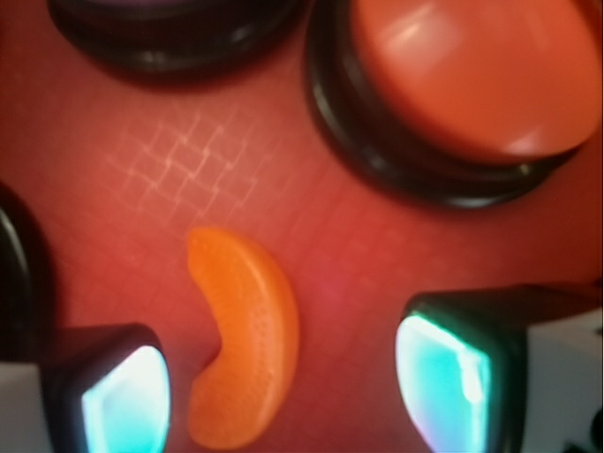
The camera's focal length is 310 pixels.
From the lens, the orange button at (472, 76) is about 0.065 m away.
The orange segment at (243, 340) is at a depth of 0.077 m.
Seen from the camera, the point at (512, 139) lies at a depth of 0.064 m.
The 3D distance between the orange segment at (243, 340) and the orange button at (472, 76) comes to 0.081 m.
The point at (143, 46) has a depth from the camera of 0.080 m.
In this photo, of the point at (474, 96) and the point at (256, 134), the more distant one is the point at (256, 134).
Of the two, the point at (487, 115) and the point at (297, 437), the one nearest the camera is the point at (487, 115).
